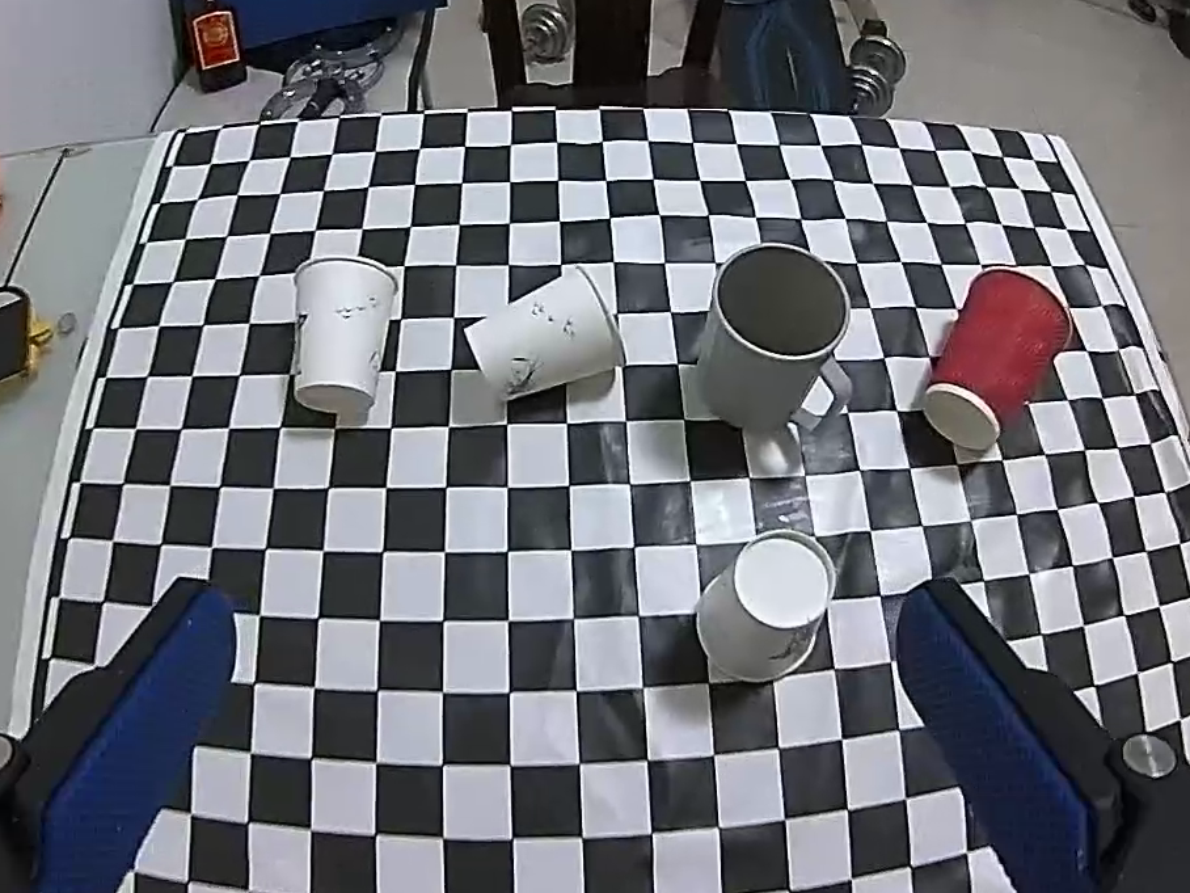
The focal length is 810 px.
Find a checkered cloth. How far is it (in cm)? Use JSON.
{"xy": [477, 787], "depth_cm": 41.4}
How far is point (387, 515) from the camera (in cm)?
50.5
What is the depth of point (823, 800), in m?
0.404
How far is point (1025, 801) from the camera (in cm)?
6.8
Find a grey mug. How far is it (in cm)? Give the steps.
Pixel: (776, 319)
Edge pixels: (773, 244), (773, 430)
Size in the image = 430 - 244 = 186 px
Physical size ≈ 12.2 cm
Depth = focal length × physical size / size in the image = 810 × 12.2 / 186 = 53.1 cm
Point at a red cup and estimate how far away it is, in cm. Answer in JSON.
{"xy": [1009, 331], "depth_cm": 49.4}
